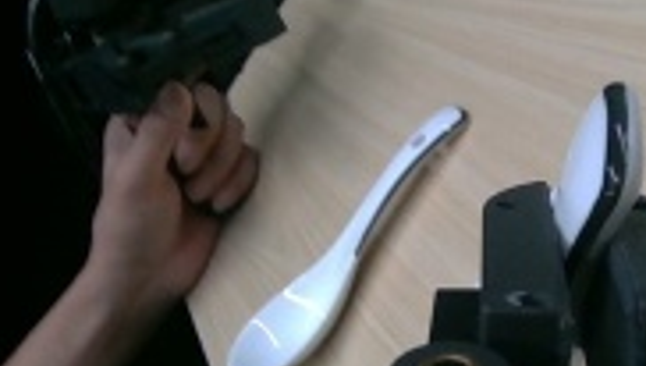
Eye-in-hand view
[request] The point at (470, 83) is how far from the camera? I need it in cm. Leave out the unit.
[reply] 30.7
[request] The point at (285, 264) is how far from the camera? I need it in cm. Leave out the unit.
[reply] 37.3
[request] The point at (413, 140) is how far from the camera? I need it in cm. Leave out the unit.
[reply] 30.7
